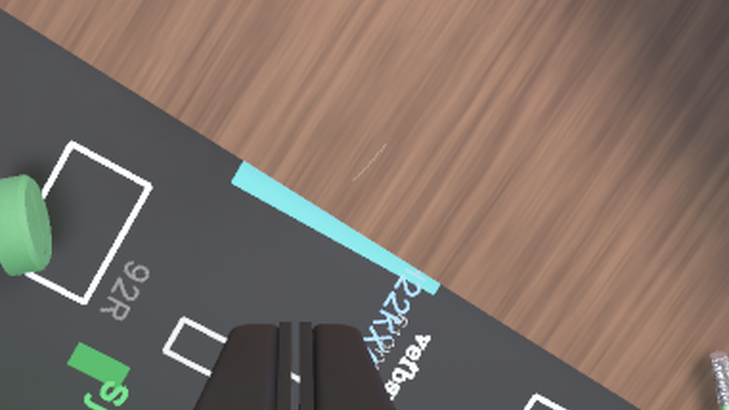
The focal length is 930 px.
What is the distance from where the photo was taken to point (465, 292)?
0.325 m

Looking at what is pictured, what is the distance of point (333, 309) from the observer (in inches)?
12.66

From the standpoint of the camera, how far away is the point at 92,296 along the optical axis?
0.309 meters

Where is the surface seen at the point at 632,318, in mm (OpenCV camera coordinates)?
(94, 40, 336)

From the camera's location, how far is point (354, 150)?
12.19 inches

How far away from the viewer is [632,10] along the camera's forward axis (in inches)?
12.29

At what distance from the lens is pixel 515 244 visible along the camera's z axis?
1.063ft

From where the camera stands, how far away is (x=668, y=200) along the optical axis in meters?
0.328

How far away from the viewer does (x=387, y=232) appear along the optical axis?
317 mm

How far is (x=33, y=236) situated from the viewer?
0.909 ft
